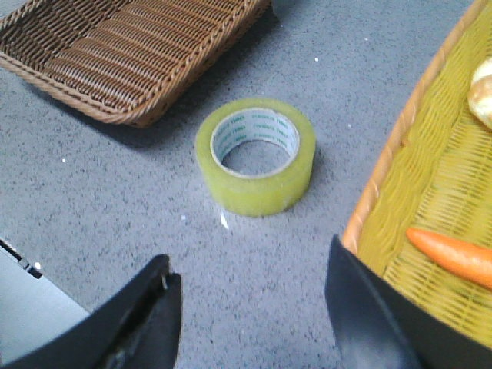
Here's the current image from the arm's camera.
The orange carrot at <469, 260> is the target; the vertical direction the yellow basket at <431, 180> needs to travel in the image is down.
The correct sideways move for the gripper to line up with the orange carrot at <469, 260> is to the right.
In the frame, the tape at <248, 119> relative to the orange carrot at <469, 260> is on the left.
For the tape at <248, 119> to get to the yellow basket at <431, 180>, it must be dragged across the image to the right.
